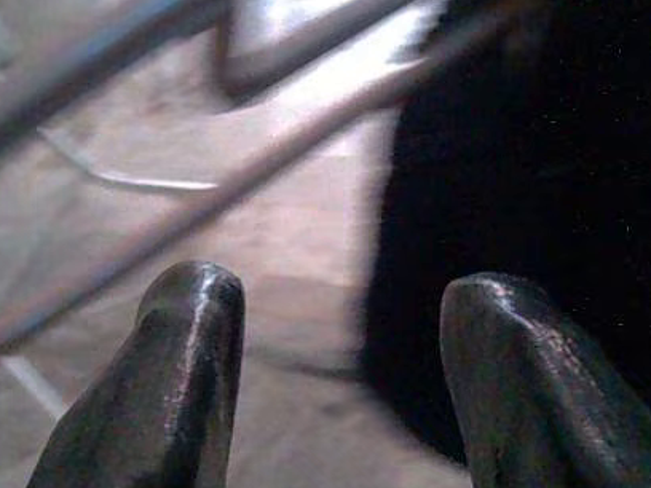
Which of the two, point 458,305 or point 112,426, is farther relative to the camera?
point 458,305

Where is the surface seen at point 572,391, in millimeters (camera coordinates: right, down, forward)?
(25, 15, 67)

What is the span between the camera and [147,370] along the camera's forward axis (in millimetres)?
67

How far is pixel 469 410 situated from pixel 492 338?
0.013m

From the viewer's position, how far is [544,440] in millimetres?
65

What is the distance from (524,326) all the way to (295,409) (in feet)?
2.738

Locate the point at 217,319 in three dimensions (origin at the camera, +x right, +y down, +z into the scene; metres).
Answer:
(-0.014, 0.010, 0.082)

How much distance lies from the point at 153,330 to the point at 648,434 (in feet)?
0.174

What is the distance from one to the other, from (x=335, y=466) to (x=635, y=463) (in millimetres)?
815

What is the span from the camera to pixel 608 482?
2.30 inches

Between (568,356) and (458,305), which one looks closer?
(568,356)

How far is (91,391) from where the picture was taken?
0.221 ft

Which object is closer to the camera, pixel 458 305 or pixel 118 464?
pixel 118 464

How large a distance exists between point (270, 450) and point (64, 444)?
835 millimetres

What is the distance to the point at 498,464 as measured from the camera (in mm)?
75

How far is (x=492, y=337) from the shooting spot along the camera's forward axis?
81 millimetres

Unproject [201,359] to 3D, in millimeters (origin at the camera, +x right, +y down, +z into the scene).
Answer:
(-14, 13, 71)

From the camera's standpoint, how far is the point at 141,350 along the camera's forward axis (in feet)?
0.234

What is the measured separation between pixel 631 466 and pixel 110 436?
48 mm

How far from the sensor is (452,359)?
9.5 cm

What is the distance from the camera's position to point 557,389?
0.220ft
